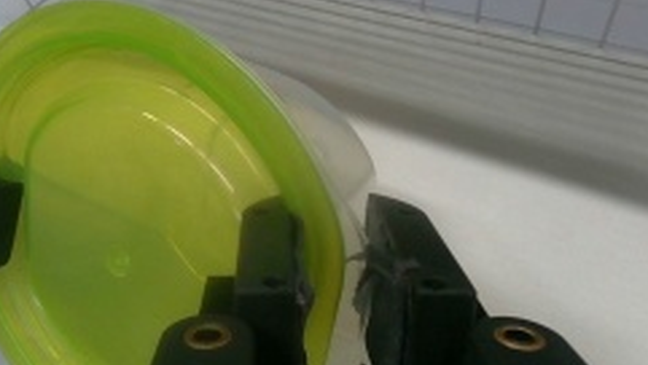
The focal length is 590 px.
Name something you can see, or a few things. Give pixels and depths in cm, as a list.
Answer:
- lid (119, 207): 12.4 cm

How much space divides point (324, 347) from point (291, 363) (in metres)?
0.03

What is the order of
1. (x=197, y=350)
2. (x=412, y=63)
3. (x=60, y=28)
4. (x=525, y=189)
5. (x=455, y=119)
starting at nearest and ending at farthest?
(x=197, y=350), (x=60, y=28), (x=525, y=189), (x=455, y=119), (x=412, y=63)

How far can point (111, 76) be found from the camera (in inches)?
4.84

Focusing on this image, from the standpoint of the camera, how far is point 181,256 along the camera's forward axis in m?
0.12

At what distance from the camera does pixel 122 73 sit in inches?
4.82

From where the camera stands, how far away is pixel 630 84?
0.24m

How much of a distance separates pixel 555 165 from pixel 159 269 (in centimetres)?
15.1

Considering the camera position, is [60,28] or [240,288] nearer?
[240,288]

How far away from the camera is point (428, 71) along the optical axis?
0.25 meters

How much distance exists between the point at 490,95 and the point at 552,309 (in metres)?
0.09

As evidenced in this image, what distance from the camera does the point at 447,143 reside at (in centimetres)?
22.5

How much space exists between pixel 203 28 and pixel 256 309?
0.24 meters

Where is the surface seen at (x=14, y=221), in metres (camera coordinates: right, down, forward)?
(-0.071, 0.009, 0.128)

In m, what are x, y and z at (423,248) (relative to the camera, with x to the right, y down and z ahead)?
(0.015, 0.010, 0.088)

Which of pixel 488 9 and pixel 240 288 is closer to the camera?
pixel 240 288

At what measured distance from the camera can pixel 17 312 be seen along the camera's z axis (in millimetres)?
136

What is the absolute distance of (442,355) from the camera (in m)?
0.08
